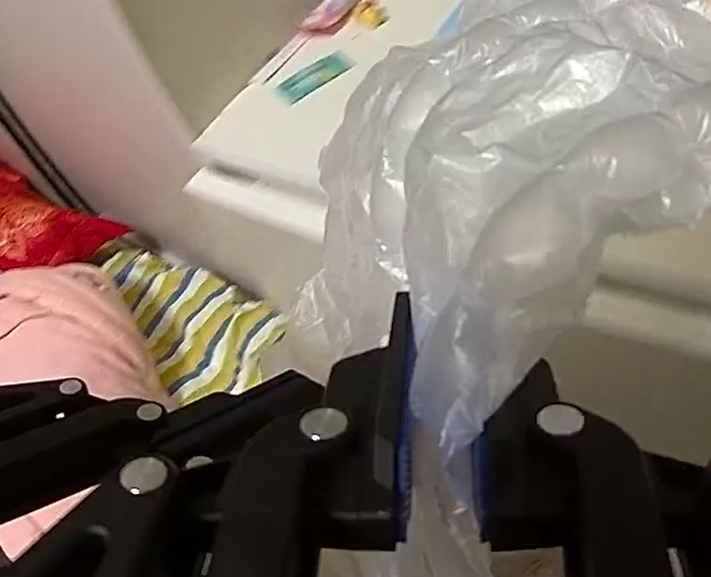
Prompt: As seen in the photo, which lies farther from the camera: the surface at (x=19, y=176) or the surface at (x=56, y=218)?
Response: the surface at (x=19, y=176)

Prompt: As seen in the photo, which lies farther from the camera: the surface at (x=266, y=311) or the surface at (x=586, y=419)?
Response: the surface at (x=266, y=311)

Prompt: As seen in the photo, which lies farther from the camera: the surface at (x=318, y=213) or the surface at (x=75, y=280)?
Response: the surface at (x=75, y=280)

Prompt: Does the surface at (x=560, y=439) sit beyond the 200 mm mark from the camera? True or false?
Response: false

